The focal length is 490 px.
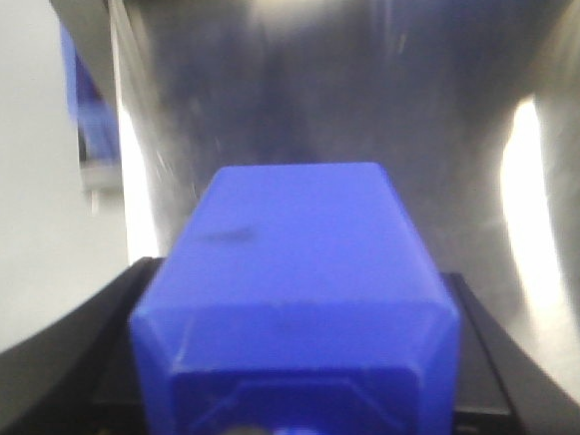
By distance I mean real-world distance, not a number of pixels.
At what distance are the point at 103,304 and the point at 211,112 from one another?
0.326 m

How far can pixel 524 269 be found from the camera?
36.1 centimetres

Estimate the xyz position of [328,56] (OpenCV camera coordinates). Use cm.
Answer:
(3.4, -14.2, 42.9)

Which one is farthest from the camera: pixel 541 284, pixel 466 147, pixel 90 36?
pixel 90 36

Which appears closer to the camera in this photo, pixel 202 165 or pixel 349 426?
pixel 349 426

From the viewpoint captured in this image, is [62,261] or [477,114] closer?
[477,114]

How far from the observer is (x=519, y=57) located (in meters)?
0.438

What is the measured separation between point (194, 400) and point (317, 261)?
28 mm

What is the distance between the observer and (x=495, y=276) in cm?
35.9

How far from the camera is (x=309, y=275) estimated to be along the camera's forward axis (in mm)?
77

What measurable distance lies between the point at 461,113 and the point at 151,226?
0.876 ft

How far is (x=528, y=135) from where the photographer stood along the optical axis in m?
0.406

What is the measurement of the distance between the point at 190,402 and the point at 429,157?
359mm

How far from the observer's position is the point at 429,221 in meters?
0.373

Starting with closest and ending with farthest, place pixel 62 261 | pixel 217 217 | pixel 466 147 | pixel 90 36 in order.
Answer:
pixel 217 217 → pixel 466 147 → pixel 90 36 → pixel 62 261

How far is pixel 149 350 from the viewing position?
0.067 meters

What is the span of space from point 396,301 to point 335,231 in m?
0.025

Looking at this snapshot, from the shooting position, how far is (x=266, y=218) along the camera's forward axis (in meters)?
0.098

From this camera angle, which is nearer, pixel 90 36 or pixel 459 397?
pixel 459 397

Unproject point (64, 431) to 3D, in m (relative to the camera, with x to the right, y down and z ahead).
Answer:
(-0.031, 0.029, 0.069)

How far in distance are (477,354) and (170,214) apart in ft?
0.997

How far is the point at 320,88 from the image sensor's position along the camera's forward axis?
415 mm

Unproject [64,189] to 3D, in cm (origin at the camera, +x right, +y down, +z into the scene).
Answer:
(-49.6, -6.3, 109.2)
